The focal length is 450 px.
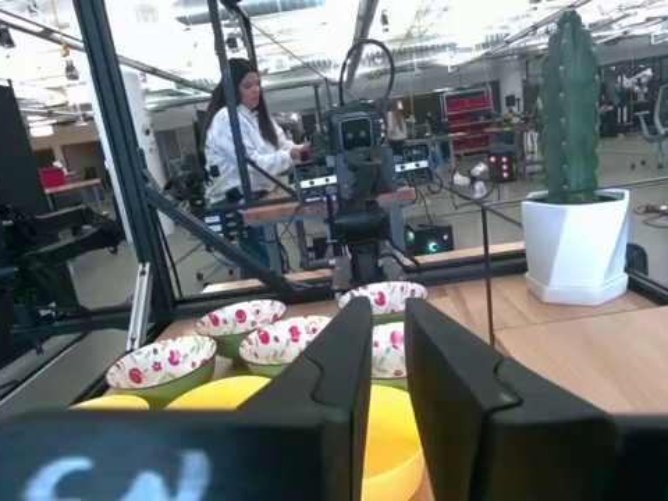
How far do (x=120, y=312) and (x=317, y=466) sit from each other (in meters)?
0.84

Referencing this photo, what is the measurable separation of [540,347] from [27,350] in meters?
2.82

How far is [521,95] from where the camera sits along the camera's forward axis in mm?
4118

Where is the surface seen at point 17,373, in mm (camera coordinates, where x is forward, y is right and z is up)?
(2303, -1602, -624)

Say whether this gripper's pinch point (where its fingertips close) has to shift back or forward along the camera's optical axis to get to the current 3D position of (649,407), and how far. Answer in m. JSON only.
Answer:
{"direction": "forward", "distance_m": 0.264}

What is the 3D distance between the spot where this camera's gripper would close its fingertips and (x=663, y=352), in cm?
46.9

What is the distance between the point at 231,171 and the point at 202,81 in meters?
2.36

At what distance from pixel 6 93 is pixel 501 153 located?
3.65 m

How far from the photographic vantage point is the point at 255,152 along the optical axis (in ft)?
6.49

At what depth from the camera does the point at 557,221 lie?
1.817 feet

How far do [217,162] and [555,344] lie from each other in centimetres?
170.8

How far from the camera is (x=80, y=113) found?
389.8cm

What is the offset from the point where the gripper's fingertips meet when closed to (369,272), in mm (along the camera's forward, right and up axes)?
(645, 47, -19)

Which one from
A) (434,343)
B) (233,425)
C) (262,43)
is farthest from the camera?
(262,43)

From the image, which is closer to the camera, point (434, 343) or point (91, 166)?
point (434, 343)

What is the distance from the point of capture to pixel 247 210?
1.86 meters

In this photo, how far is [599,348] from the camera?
470mm

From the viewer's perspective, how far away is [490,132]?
4.06m

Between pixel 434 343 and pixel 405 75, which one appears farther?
pixel 405 75

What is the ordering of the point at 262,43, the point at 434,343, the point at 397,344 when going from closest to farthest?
the point at 434,343
the point at 397,344
the point at 262,43

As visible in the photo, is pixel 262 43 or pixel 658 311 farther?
pixel 262 43

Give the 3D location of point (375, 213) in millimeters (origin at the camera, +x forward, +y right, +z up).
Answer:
(732, 68, 61)

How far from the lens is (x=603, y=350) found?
0.47m

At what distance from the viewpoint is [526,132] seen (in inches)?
156.06

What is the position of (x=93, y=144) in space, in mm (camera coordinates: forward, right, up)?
(3969, -2109, 939)

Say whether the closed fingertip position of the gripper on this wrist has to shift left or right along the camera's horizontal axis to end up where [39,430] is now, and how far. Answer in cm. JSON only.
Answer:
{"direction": "left", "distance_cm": 3.6}

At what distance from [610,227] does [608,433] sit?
59.7 centimetres
